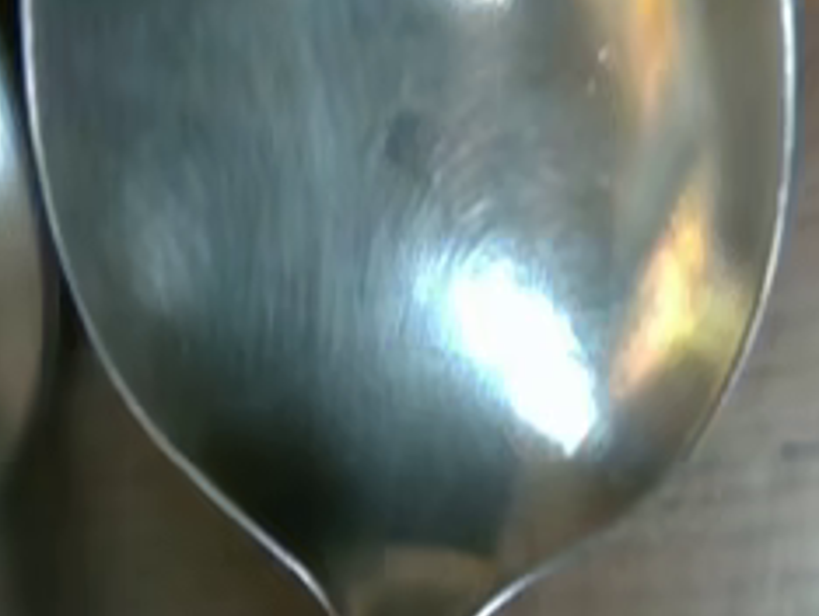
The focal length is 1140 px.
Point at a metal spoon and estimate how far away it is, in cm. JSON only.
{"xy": [404, 12], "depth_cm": 6.5}
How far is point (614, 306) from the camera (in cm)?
7.2
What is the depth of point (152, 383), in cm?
7.5
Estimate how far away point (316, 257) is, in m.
0.07
